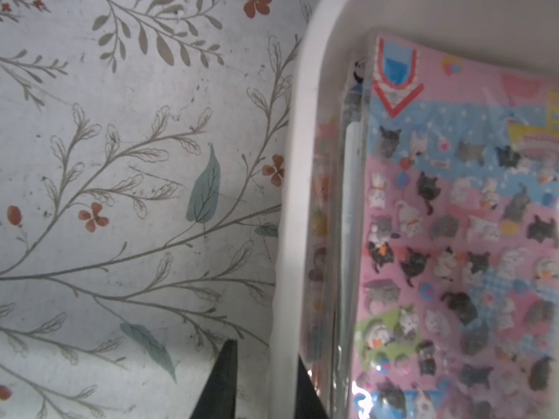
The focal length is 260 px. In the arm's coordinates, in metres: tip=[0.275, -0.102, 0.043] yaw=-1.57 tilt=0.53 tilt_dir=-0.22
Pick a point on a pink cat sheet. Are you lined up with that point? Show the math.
Pink cat sheet: pixel (458, 305)
Going straight down, the gripper lands at: (248, 322)
Offset right in the image ≈ 0.075 m
Offset up in the image ≈ 0.015 m
Image right, in the arm's axes = (cos(yaw), sin(yaw)) = (cos(-1.57), sin(-1.57)) = (0.001, -1.000)
Image up, in the arm's axes = (-sin(yaw), cos(yaw)) = (1.000, 0.001)
Move = offset right * image right + offset up * image up = 0.075 * (0.001, -1.000) + 0.015 * (1.000, 0.001) = (0.015, -0.075) m
New position = tip + move = (0.275, -0.102) + (0.015, -0.075) = (0.290, -0.177) m
Length of the move = sqrt(0.015^2 + (-0.075)^2) = 0.076 m
Lined up (within 0.02 m)? 0.076 >= 0.02, so no
